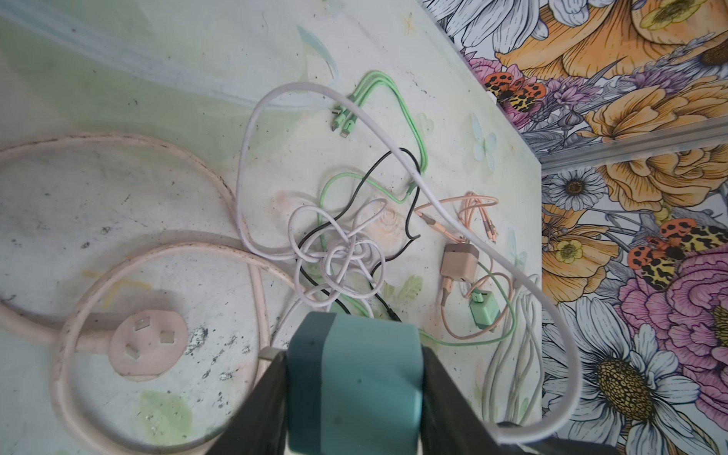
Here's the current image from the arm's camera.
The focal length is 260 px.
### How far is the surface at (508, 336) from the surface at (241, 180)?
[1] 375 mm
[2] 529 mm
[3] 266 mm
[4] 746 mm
[2]

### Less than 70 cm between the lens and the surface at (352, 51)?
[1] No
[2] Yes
[2]

